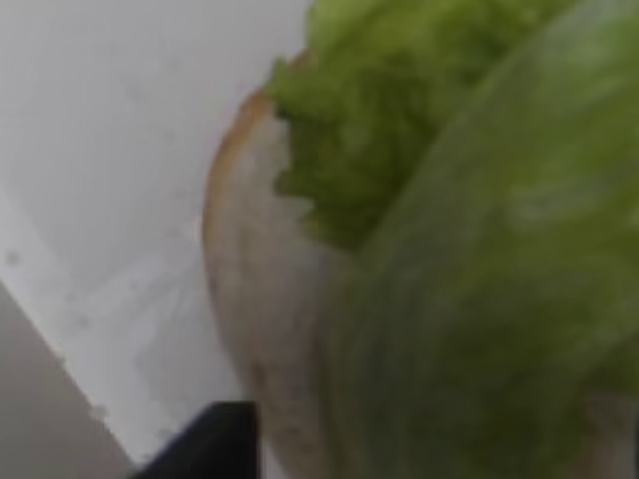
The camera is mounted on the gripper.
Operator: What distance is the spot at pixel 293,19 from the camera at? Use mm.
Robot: Looks like 142 millimetres.
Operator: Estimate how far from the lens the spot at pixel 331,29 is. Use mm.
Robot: I'd say 121 millimetres.
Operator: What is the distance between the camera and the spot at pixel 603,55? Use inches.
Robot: It's 3.9 inches away.
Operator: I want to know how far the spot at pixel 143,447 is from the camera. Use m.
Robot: Somewhere near 0.176 metres.
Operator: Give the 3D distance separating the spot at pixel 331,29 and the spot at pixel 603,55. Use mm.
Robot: Around 36 millimetres, point to point.
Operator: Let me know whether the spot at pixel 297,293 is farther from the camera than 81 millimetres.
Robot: Yep.
